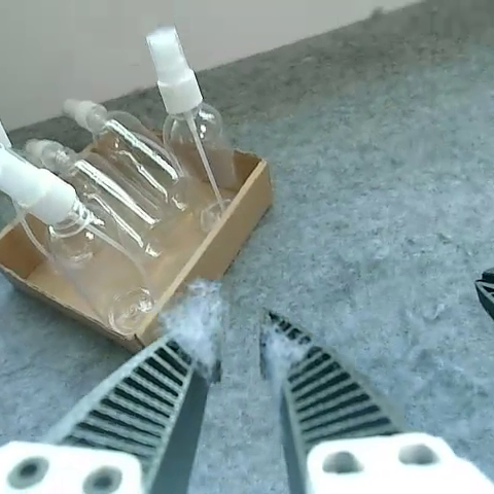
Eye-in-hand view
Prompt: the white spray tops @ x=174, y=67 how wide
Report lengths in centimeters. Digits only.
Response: 2

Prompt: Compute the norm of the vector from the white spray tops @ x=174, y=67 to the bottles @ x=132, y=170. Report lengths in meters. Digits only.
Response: 0.11

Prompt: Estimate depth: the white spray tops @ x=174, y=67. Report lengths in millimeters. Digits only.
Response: 264

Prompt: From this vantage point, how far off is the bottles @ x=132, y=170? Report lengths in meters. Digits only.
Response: 0.35

